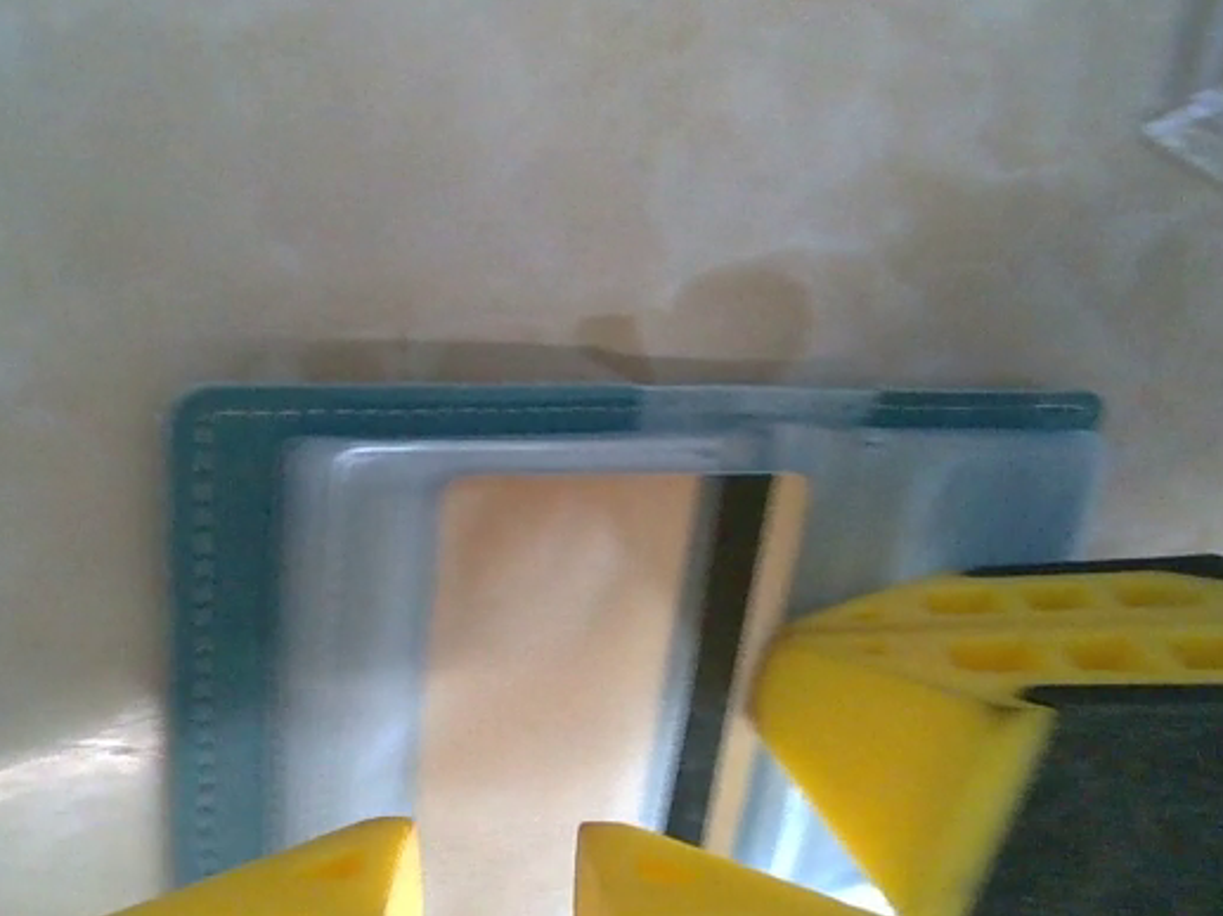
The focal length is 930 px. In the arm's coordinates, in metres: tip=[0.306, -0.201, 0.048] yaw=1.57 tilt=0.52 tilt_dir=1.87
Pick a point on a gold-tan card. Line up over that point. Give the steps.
Gold-tan card: at (545, 659)
Spot straight below the gripper: (395, 743)
Error right in the image ≈ 0.020 m
Error up in the image ≈ 0.008 m
Image right, in the arm's axes = (cos(yaw), sin(yaw)) = (cos(1.57), sin(1.57)) = (0.001, 1.000)
Image up, in the arm's axes = (-sin(yaw), cos(yaw)) = (-1.000, 0.001)
Move = error right * image right + error up * image up = 0.020 * (0.001, 1.000) + 0.008 * (-1.000, 0.001) = (-0.008, 0.020) m
Target = tip + move = (0.306, -0.201) + (-0.008, 0.020) = (0.298, -0.181) m
Length of the move = sqrt((-0.008)^2 + 0.020^2) = 0.022 m
Already lined up (within 0.02 m)? 0.022 >= 0.02, so no
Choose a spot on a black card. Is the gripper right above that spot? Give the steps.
Black card: at (729, 640)
Spot straight below the gripper: (395, 743)
Error right in the image ≈ 0.048 m
Error up in the image ≈ 0.006 m
Image right, in the arm's axes = (cos(yaw), sin(yaw)) = (cos(1.57), sin(1.57)) = (0.001, 1.000)
Image up, in the arm's axes = (-sin(yaw), cos(yaw)) = (-1.000, 0.001)
Move = error right * image right + error up * image up = 0.048 * (0.001, 1.000) + 0.006 * (-1.000, 0.001) = (-0.006, 0.048) m
Target = tip + move = (0.306, -0.201) + (-0.006, 0.048) = (0.300, -0.153) m
Length of the move = sqrt((-0.006)^2 + 0.048^2) = 0.048 m
Lined up (within 0.02 m)? 0.048 >= 0.02, so no
